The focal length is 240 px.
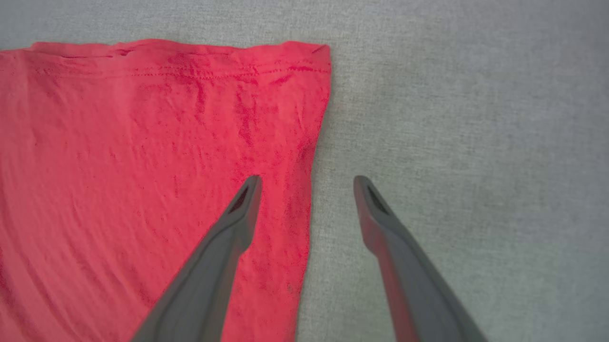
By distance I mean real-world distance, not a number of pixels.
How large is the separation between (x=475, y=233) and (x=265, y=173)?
145 millimetres

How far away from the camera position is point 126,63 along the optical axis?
0.573 ft

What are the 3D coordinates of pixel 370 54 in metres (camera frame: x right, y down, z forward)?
(0.045, -0.077, 0.155)

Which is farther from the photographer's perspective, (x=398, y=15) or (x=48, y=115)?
(x=48, y=115)

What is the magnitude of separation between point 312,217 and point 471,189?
105mm

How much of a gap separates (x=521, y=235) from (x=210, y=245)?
7.39 inches

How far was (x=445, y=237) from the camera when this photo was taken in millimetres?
150

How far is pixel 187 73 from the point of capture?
0.167m

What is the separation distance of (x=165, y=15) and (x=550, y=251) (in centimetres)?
32.3

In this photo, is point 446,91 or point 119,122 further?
point 119,122

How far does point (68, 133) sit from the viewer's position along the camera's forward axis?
0.180 m

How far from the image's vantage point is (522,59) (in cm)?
14.4

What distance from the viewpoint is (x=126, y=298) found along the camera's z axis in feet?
0.599

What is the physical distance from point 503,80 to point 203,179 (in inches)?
8.41

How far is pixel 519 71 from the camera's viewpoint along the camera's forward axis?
0.473 ft

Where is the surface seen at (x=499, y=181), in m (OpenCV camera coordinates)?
(0.127, 0.009, 0.145)

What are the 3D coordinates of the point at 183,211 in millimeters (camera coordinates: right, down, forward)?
(-89, 32, 169)

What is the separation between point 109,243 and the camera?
0.180m

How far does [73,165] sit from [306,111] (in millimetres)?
194

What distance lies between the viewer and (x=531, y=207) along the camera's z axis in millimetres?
144

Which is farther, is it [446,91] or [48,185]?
[48,185]
